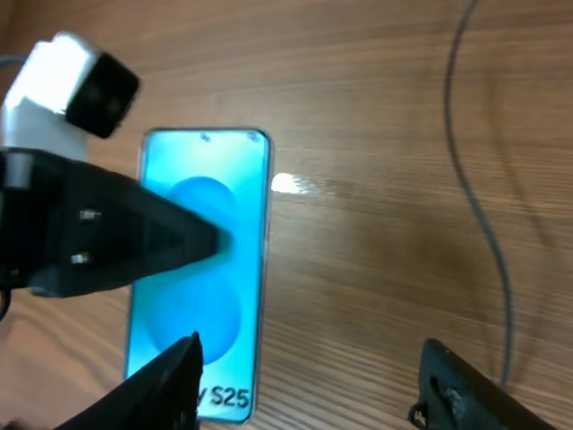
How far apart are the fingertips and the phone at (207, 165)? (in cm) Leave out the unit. 13.1
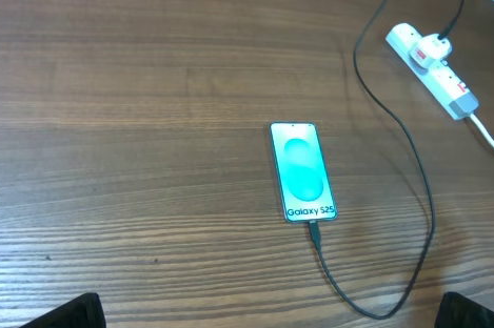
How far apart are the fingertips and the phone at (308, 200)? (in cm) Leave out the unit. 34.7
